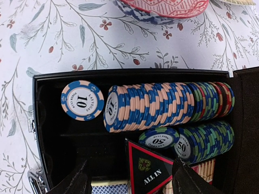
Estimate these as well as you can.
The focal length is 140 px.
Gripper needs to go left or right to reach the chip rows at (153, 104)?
right
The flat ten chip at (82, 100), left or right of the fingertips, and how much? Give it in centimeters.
4.3 left
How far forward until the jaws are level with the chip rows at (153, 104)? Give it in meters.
0.026
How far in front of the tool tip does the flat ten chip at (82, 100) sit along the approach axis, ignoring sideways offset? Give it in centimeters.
4.2
